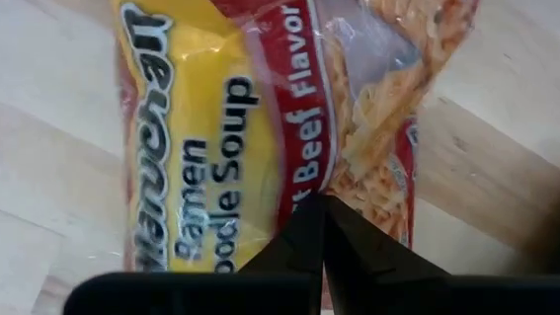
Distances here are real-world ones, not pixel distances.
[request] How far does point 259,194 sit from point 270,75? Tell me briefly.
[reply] About 39 millimeters apart.
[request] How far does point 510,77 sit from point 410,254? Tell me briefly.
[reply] About 115 millimeters apart.
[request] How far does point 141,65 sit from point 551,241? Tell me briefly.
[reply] About 202 millimeters apart.
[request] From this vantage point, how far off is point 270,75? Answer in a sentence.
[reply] I'd estimate 98 millimeters.
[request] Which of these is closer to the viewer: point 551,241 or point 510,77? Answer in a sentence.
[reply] The closer one is point 510,77.
